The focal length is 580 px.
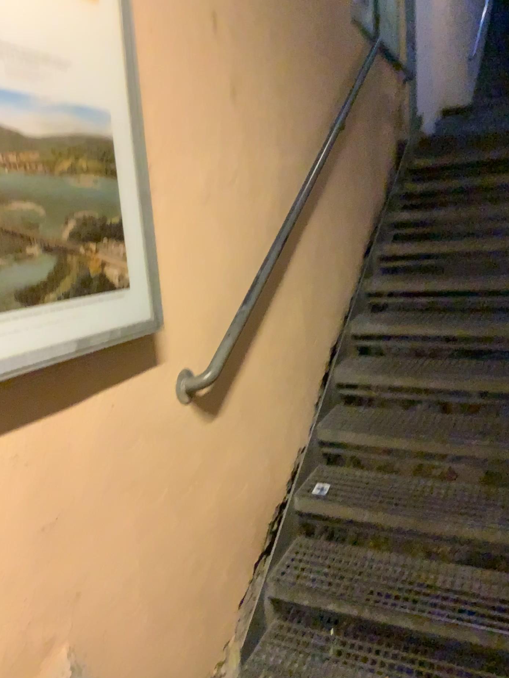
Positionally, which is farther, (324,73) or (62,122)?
(324,73)

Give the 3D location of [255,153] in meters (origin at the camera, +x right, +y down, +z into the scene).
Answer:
(0.00, -0.65, 2.04)

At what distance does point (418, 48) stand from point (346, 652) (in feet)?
13.7

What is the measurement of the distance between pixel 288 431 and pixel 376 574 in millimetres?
608

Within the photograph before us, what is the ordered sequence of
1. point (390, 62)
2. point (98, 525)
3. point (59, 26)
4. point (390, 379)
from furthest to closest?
point (390, 62) → point (390, 379) → point (98, 525) → point (59, 26)

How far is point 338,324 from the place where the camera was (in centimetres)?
279

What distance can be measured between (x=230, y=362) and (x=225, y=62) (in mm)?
943

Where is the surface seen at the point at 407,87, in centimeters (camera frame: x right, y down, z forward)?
(115, -189, 435)

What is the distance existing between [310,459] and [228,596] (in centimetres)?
64

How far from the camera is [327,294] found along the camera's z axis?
266cm

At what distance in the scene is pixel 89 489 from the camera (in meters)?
1.31

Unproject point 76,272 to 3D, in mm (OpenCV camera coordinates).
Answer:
(-363, -137, 1191)

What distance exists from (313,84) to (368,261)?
101 cm

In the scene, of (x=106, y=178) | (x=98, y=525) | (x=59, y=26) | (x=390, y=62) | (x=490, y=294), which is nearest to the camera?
(x=59, y=26)

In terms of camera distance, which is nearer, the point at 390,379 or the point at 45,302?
the point at 45,302

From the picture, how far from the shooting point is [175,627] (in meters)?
1.64

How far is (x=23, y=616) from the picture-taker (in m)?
1.15

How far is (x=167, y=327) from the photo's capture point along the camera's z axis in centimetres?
156

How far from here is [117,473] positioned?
1400 millimetres

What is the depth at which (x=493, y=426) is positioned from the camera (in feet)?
7.23

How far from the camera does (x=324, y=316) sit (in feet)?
8.62

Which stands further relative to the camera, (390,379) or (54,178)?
(390,379)

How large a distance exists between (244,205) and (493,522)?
4.46 feet
